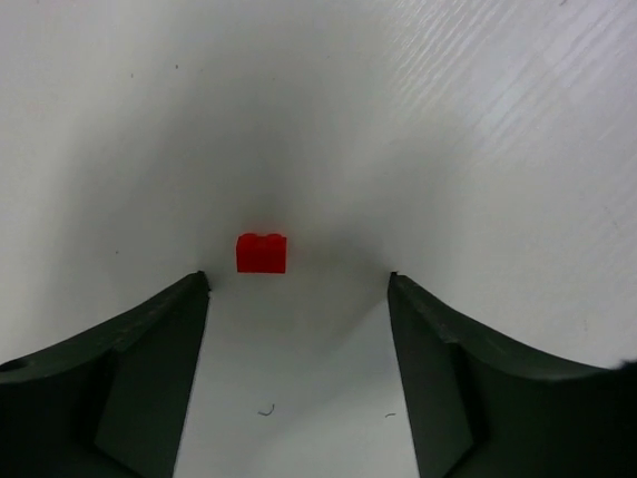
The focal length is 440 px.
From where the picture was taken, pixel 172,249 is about 144 mm away.
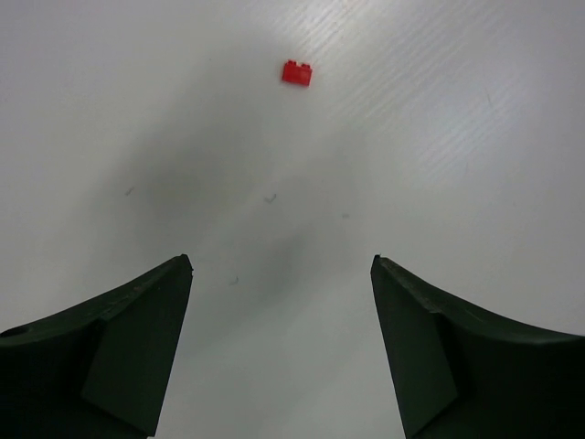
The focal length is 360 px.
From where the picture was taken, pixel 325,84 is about 205 mm away.
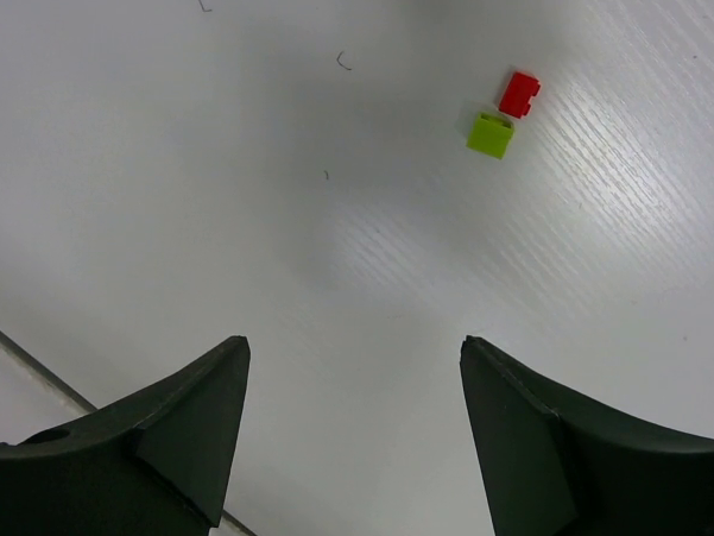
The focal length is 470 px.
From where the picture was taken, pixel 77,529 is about 60 mm away.
